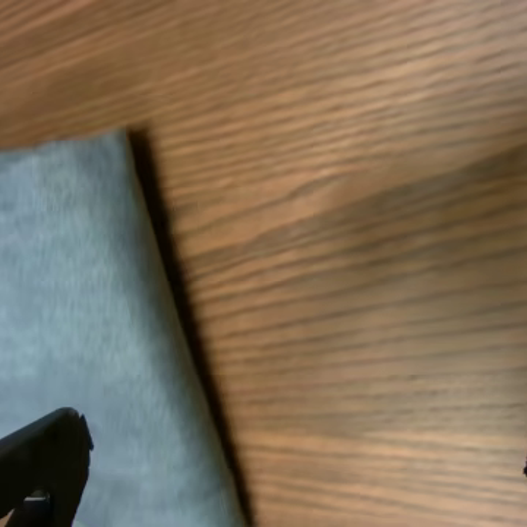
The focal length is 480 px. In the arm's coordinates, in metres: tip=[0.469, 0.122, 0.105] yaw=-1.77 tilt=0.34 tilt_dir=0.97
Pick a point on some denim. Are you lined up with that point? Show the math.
Denim: pixel (12, 324)
Going straight down, the gripper lands at: (394, 271)
Gap right in the picture ≈ -0.193 m
Gap up in the picture ≈ -0.042 m
Picture right, in the arm's axes = (cos(yaw), sin(yaw)) = (cos(-1.77), sin(-1.77)) = (-0.198, -0.980)
Picture up, in the arm's axes = (-sin(yaw), cos(yaw)) = (0.980, -0.198)
Move = gap right · picture right + gap up · picture up = -0.193 · (-0.198, -0.980) + (-0.042) · (0.980, -0.198) = (-0.003, 0.197) m
Goal = tip + move = (0.469, 0.122) + (-0.003, 0.197) = (0.466, 0.319) m
Distance to move = √((-0.003)² + 0.197²) = 0.197 m
Lined up (within 0.02 m)? 0.197 ≥ 0.02, so no
